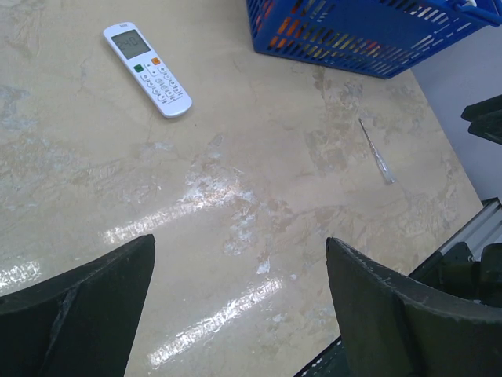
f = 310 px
[INFO] the remote control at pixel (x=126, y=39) ahead of fingertips along the gripper's axis: 0.33 meters
[INFO] the remote control side relative to gripper (left/right): left
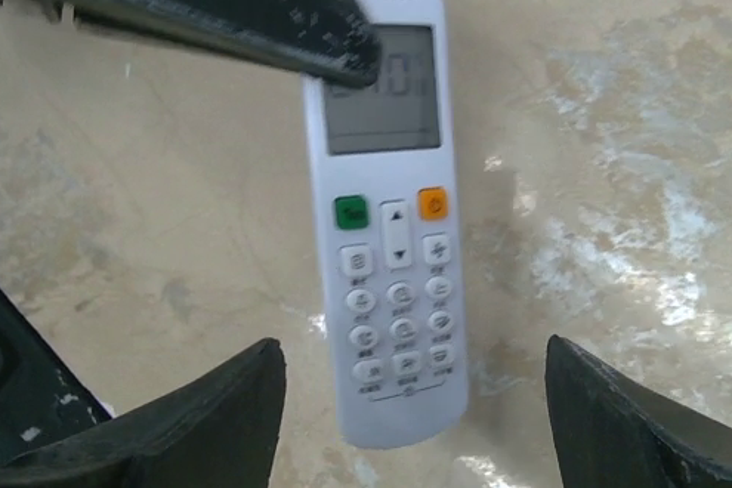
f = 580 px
[INFO] the remote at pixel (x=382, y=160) ahead of fingertips along the gripper's axis: 0.05 meters
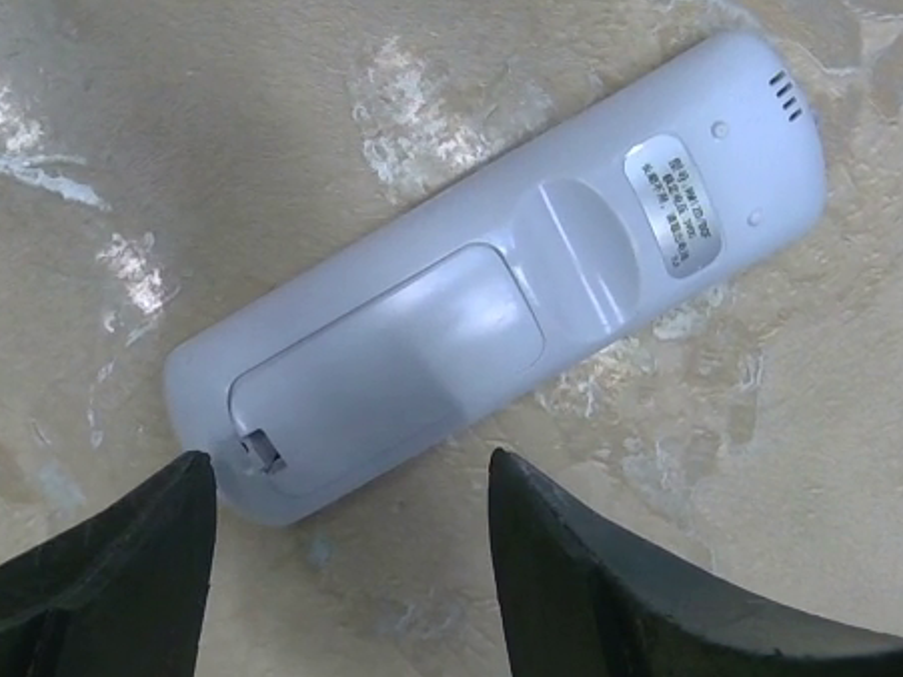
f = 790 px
[INFO] the white remote control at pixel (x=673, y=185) ahead of fingertips along the gripper's axis: 0.04 meters
